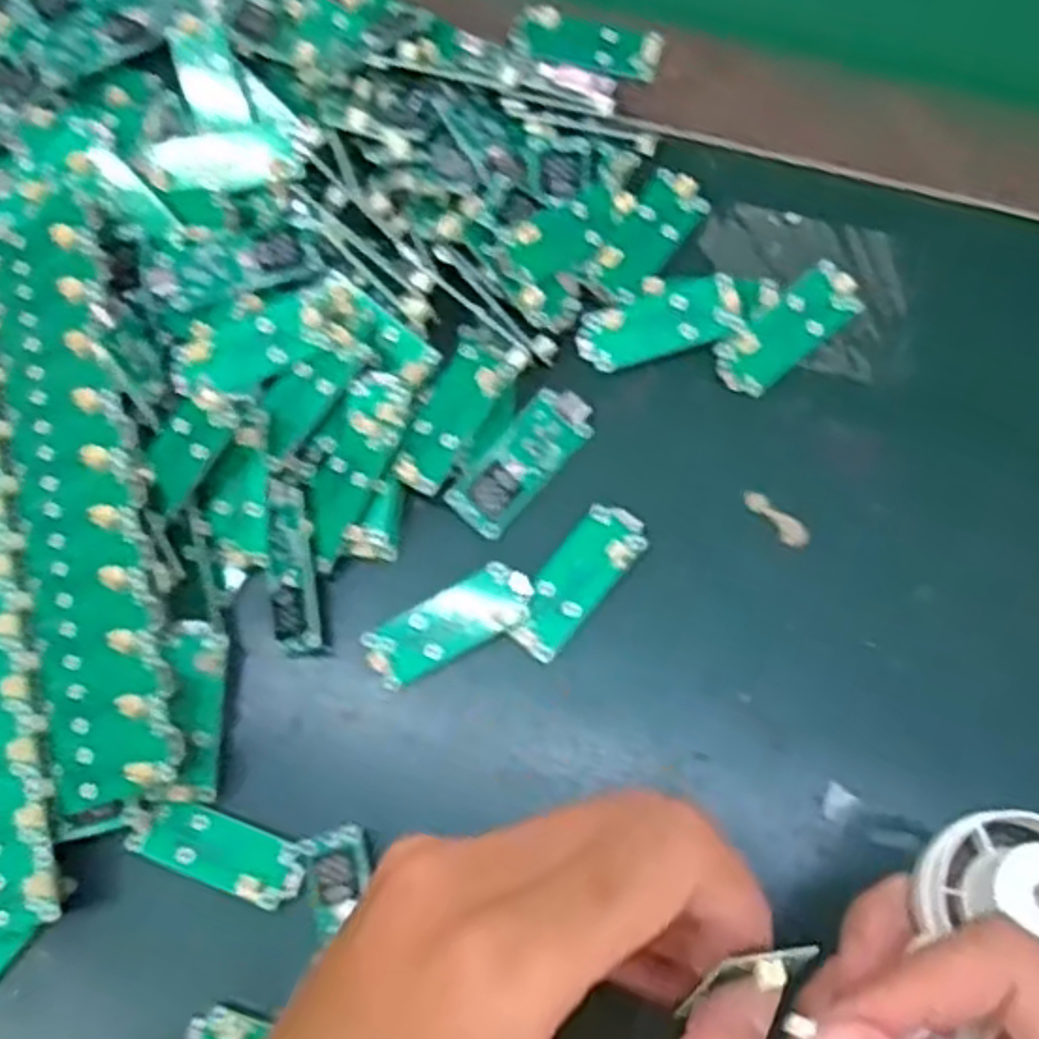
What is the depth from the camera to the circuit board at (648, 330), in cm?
35.1
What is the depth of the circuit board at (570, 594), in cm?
33.2
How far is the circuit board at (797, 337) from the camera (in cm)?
34.9
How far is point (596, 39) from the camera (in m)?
0.382
